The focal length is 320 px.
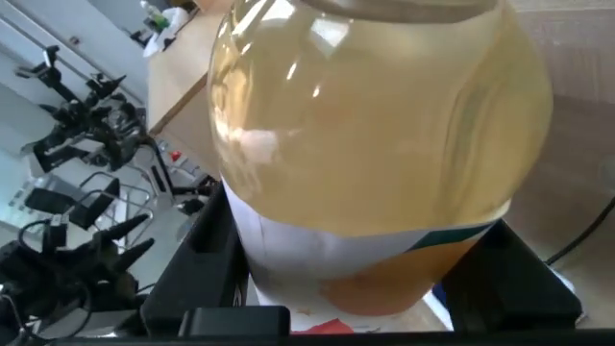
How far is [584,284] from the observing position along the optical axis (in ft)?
0.998

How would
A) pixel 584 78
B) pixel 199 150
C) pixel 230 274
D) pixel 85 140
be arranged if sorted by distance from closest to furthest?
pixel 230 274, pixel 584 78, pixel 199 150, pixel 85 140

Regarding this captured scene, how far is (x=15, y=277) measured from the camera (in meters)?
0.445

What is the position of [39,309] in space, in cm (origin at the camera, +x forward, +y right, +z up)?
(45.7, -39.0, -20.3)

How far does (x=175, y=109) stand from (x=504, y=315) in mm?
710

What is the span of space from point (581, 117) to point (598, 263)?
0.187 metres

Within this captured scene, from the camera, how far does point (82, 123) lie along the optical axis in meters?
1.603

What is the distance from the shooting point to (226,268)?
0.075 m

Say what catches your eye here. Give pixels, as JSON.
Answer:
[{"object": "bottle", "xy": [374, 153]}]

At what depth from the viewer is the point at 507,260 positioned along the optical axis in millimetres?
75

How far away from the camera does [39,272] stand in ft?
1.534

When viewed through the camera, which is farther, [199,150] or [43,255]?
[199,150]

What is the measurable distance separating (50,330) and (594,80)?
30.61 inches

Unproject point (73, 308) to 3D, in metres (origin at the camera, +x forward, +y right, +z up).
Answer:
(0.484, -0.362, -0.214)

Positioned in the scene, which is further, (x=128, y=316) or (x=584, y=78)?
(x=128, y=316)

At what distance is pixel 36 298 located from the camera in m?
0.457

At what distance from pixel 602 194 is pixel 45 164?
2.043m

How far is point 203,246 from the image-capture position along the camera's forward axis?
83 millimetres
